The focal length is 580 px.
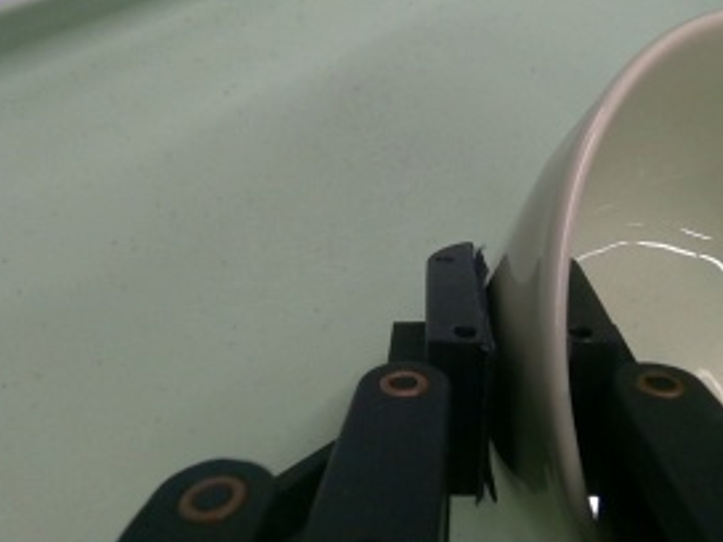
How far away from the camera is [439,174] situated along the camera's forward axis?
15.8 centimetres

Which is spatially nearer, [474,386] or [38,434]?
[474,386]

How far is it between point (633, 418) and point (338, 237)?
0.096 m

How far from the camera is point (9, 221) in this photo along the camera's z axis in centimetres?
12.9

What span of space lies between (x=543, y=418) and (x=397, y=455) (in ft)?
0.062

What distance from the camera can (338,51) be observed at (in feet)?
0.528

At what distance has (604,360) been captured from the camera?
0.236 feet

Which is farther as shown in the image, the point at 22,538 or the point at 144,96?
the point at 144,96

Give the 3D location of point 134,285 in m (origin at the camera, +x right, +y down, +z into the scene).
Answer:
(-0.048, 0.003, 0.132)

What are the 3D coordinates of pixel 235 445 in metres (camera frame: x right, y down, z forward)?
(-0.026, 0.037, 0.127)

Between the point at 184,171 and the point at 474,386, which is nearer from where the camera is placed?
the point at 474,386

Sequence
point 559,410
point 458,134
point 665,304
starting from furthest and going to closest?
point 458,134
point 665,304
point 559,410

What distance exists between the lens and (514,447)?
0.077 metres

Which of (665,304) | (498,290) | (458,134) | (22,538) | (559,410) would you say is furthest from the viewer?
(458,134)

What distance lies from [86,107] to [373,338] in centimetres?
8.4

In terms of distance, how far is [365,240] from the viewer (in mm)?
148

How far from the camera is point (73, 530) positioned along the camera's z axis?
0.117 m

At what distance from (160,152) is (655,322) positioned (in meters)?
0.125

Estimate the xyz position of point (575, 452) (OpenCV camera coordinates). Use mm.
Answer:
(25, 21, 64)

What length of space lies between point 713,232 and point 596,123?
0.272ft

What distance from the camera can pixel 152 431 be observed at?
0.125m

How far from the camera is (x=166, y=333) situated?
0.130 m
